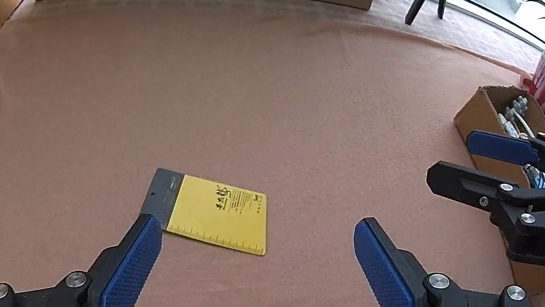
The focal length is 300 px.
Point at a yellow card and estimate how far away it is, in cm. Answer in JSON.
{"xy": [228, 216], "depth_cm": 22.9}
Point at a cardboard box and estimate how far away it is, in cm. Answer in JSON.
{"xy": [478, 115], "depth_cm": 29.4}
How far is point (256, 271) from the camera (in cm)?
20.9
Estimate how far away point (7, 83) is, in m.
0.261
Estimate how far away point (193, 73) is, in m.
0.308
